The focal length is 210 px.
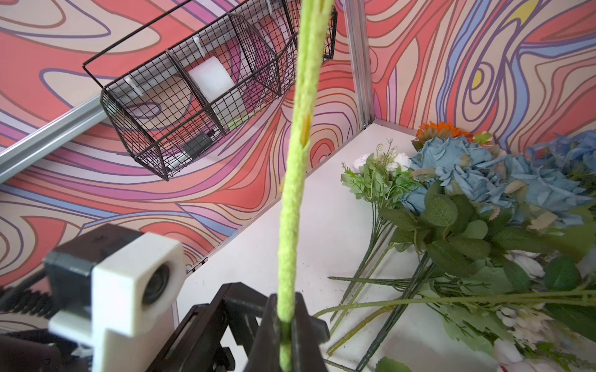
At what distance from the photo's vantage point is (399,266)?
0.362 m

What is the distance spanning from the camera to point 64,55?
31.1cm

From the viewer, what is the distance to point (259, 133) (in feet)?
1.759

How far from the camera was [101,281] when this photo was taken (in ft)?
0.266

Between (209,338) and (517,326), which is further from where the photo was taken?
(517,326)

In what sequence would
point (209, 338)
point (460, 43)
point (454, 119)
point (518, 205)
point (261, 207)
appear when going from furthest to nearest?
point (261, 207) → point (454, 119) → point (460, 43) → point (518, 205) → point (209, 338)

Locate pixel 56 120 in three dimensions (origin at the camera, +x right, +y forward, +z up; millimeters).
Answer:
(-368, 334, 98)

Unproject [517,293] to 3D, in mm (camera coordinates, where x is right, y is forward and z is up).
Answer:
(260, 233, -113)

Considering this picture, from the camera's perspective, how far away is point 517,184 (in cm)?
24.4

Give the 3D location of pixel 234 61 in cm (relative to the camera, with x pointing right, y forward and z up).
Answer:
(-10.3, 41.8, 23.3)

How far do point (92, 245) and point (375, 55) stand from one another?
66.1 centimetres

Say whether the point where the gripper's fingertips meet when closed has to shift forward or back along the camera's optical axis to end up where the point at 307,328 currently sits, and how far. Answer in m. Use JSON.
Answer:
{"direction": "back", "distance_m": 0.024}

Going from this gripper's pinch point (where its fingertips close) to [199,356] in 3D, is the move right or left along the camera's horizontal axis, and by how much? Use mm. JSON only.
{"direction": "left", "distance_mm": 53}

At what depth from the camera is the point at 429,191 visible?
1.015 feet

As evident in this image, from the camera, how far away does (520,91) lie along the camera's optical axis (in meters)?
0.365

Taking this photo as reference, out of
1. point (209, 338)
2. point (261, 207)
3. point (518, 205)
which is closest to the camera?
point (209, 338)

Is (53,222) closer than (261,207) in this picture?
Yes

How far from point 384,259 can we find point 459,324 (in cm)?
13.6

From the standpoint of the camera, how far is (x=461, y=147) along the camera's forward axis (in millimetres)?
286

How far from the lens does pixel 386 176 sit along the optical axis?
1.291 feet

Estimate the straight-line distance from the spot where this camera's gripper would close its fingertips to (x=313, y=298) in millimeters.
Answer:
326

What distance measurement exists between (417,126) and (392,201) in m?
0.299

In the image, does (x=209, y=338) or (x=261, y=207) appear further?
(x=261, y=207)

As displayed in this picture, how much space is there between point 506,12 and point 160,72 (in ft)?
1.865

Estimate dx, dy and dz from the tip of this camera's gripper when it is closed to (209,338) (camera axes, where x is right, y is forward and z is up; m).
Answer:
(-0.051, 0.047, -0.047)

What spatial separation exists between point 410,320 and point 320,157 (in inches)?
18.25

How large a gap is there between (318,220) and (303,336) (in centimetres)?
42.8
